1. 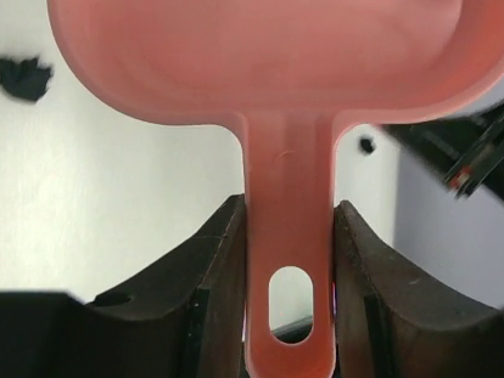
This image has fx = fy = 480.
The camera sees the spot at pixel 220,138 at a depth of 59.4 centimeters.
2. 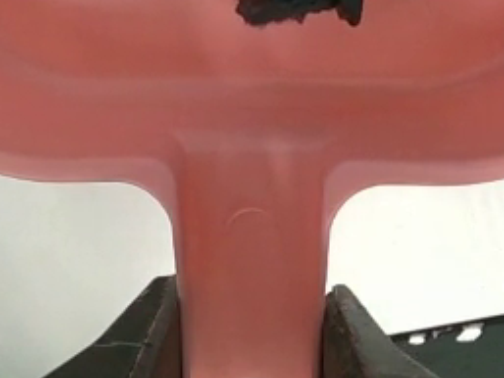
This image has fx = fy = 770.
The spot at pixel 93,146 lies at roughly 12.8 centimeters from the camera.
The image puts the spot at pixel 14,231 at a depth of 25.6 centimeters.
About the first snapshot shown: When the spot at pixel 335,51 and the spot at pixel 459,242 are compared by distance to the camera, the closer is the spot at pixel 335,51.
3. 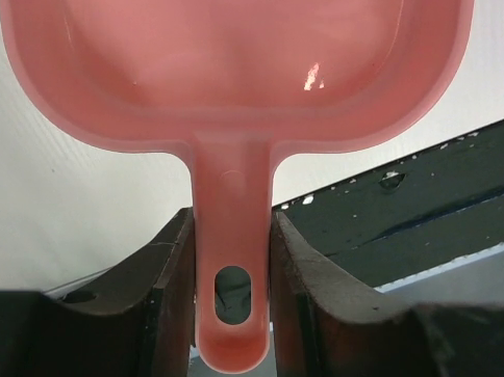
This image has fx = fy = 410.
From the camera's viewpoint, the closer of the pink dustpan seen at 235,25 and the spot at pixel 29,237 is the pink dustpan seen at 235,25.
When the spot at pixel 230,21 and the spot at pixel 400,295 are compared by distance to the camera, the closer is the spot at pixel 230,21.
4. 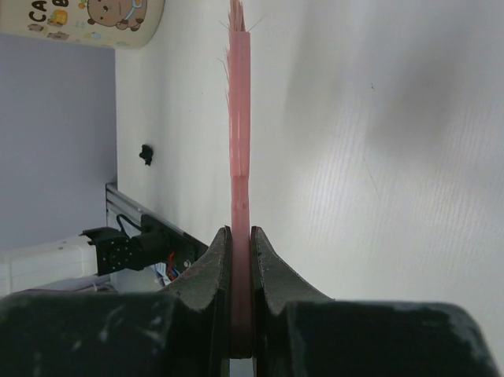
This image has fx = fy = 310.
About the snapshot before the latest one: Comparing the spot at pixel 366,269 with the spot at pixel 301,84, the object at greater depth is the spot at pixel 366,269.
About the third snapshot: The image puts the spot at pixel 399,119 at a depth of 12.9 centimeters.
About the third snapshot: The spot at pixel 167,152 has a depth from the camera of 13.0 centimeters.
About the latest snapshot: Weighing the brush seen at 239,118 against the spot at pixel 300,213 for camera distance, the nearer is the brush seen at 239,118.
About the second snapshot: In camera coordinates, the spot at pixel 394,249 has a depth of 25.4 centimeters.
